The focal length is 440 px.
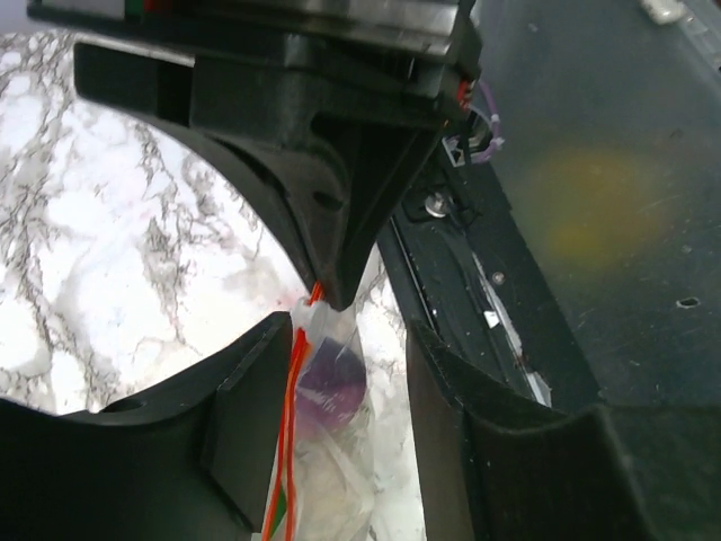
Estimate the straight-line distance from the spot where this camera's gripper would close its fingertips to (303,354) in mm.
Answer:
22

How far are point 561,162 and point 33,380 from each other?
56.4 cm

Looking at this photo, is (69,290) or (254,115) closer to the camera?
(254,115)

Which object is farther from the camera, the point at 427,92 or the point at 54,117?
the point at 54,117

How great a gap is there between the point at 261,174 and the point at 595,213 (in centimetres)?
46.2

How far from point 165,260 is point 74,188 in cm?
12.8

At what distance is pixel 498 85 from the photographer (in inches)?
21.56

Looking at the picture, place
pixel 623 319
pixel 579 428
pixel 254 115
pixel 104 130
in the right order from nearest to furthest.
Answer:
pixel 579 428, pixel 254 115, pixel 623 319, pixel 104 130

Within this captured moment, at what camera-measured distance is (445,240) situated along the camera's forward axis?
45.0 cm

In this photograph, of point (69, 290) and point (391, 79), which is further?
point (69, 290)

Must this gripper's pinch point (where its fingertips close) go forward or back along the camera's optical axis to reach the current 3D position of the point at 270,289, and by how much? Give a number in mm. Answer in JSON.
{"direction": "forward", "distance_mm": 263}

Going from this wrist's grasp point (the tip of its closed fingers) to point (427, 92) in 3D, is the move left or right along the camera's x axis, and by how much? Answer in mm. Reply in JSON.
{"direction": "right", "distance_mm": 22}

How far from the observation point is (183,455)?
6.4cm

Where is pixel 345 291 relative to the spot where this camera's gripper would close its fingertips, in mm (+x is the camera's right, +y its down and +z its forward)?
(0, -13, 17)

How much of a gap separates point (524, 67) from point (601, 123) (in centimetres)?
12.1

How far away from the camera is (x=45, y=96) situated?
19.04 inches

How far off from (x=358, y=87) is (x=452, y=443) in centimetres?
6.5

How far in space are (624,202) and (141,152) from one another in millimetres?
529

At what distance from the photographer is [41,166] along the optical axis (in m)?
0.446

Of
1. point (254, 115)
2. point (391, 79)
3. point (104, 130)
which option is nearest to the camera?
point (254, 115)

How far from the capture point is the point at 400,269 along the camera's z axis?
0.439 m

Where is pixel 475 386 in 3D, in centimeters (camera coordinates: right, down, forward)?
(2.2, 2.2, 8.8)

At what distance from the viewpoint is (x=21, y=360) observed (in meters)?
0.367

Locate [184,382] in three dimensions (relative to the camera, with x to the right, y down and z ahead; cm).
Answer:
(-3.6, 2.2, 8.9)

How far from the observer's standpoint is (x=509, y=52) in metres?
0.575

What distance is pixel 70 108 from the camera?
47.9cm

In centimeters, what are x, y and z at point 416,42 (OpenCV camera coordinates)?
(0.8, -3.5, 6.5)
